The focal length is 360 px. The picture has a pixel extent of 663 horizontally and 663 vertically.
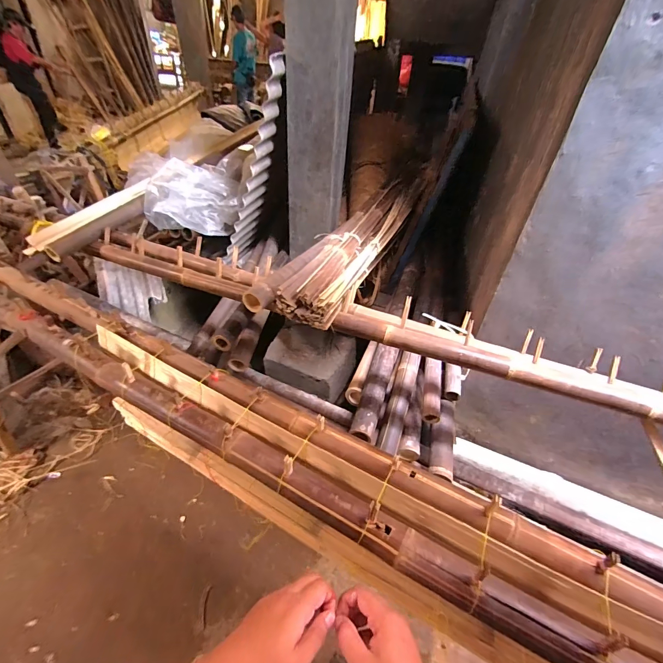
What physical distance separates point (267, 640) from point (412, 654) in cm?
15.8

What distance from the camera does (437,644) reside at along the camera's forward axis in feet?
4.018

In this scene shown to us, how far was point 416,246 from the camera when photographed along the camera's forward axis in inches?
71.53

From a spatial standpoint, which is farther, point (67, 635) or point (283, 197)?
point (283, 197)

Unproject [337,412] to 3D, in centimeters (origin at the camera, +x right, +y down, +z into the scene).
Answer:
(2.6, 33.9, 150.2)

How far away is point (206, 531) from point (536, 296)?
4.854ft

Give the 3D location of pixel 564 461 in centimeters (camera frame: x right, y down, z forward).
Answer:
(90.2, 50.5, 138.1)

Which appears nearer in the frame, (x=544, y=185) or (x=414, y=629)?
(x=544, y=185)

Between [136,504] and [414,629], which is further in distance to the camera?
[136,504]

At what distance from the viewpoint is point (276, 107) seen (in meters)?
1.379

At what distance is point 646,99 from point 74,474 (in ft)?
7.451

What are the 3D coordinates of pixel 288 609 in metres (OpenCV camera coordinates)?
(-0.049, 0.318, 0.407)

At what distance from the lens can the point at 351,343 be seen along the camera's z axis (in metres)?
2.303

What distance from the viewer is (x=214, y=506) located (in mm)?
1466

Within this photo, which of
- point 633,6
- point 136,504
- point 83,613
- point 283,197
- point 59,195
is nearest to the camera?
point 633,6

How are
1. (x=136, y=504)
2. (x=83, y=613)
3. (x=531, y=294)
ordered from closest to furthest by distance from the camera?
(x=531, y=294) < (x=83, y=613) < (x=136, y=504)

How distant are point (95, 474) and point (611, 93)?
2158mm

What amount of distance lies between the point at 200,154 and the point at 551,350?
206.0 cm

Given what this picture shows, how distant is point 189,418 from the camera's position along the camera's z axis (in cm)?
82.1

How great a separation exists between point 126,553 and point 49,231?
1267mm

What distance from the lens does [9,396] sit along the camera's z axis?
1640mm

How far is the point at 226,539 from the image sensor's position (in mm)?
1400

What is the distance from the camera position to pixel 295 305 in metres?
1.061
